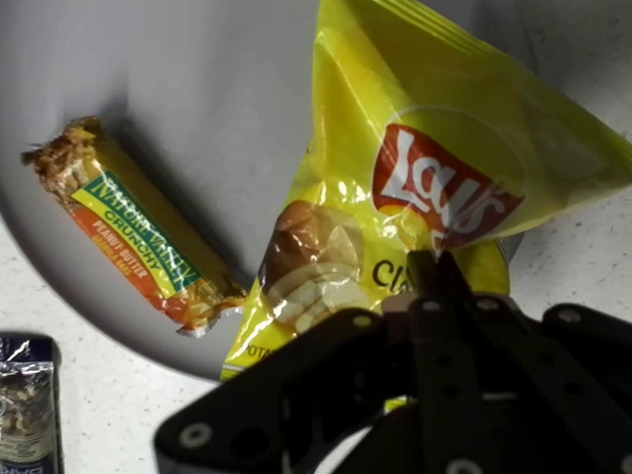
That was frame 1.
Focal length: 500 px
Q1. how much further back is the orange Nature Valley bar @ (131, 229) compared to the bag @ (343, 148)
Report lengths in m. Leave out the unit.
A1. 0.080

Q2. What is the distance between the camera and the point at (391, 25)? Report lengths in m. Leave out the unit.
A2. 0.148

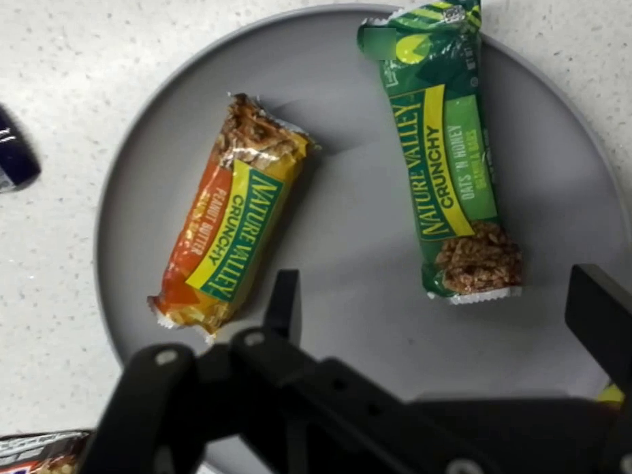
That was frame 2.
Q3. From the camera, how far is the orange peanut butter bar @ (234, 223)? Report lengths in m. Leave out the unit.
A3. 0.233

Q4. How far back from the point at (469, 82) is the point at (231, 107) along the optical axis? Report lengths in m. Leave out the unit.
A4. 0.032

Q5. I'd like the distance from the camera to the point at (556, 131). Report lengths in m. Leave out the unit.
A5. 0.220

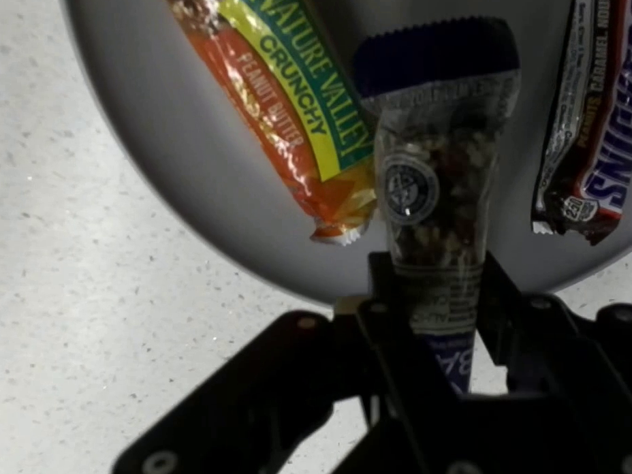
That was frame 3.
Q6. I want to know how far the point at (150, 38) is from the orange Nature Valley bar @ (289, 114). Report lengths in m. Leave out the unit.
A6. 0.055

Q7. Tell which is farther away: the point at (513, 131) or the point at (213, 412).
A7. point at (513, 131)

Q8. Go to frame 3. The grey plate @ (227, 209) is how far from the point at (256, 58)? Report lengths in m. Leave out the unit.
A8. 0.065

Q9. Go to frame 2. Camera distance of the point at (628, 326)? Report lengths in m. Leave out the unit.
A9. 0.118

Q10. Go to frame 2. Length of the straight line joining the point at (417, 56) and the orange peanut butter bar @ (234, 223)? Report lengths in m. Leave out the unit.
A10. 0.109

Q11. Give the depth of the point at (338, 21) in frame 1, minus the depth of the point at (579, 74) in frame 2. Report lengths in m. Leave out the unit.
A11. -0.071

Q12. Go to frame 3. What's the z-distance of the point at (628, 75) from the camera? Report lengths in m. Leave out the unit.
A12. 0.162

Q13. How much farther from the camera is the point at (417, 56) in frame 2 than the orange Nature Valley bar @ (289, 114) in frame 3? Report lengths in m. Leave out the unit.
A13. 0.029

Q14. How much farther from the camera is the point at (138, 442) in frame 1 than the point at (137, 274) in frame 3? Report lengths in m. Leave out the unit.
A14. 0.122

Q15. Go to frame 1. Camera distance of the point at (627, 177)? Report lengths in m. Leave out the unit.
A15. 0.141

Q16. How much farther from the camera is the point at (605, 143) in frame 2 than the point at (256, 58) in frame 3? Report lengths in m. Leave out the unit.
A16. 0.065

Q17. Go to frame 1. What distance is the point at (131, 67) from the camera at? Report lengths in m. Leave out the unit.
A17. 0.232

